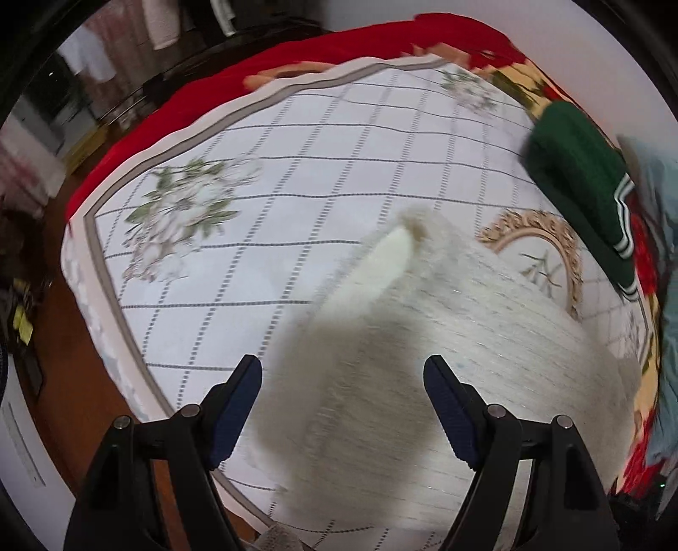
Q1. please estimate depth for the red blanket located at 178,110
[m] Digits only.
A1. 0.248

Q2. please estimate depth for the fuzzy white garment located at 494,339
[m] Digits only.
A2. 0.202

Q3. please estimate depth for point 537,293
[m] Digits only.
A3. 0.216

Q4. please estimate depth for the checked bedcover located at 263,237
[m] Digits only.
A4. 0.209

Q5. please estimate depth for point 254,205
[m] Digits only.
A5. 0.216

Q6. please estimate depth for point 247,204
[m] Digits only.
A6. 0.216

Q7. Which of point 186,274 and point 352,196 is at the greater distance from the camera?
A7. point 352,196

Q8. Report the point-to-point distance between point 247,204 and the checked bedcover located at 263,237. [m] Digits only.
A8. 0.039

